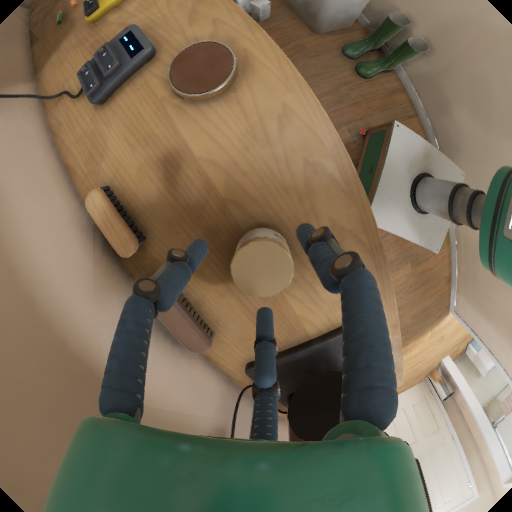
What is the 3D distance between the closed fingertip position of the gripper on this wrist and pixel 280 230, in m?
0.107

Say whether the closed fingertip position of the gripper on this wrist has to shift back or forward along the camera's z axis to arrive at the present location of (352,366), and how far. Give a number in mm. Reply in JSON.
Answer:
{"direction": "back", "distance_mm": 121}

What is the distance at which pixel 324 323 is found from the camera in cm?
31.7

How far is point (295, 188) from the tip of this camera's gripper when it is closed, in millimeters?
126

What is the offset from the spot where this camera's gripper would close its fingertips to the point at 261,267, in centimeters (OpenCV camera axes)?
(0.6, -0.1, 5.4)

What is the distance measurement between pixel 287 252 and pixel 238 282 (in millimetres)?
63

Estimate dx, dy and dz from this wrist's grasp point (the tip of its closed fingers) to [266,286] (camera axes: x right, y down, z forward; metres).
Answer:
(0.012, 0.021, 0.063)

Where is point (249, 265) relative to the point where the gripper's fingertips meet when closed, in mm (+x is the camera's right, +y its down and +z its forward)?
(-7, -3, 54)

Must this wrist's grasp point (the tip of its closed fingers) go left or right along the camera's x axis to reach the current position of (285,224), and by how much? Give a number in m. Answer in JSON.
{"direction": "right", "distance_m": 0.037}

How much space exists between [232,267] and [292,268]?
64 mm

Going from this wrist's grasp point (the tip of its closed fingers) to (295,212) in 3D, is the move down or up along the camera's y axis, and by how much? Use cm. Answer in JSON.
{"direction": "up", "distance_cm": 6.7}

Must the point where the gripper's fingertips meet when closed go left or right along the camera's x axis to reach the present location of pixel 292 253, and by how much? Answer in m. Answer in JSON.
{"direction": "right", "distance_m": 0.048}

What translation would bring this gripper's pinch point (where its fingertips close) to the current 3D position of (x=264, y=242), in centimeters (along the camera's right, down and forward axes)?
(0.8, -2.7, 4.3)

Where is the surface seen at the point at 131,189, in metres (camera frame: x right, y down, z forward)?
(-0.171, -0.091, 0.241)

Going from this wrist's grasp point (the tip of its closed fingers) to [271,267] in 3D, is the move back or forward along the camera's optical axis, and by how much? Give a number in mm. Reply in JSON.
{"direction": "forward", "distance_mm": 53}

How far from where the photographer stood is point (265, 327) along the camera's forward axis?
166 millimetres

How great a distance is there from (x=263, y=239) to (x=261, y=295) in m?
0.066

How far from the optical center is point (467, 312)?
3.507 feet

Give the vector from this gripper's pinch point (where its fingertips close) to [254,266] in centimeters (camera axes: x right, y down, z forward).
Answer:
(-0.2, -0.2, 5.4)

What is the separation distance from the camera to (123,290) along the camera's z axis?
0.273m
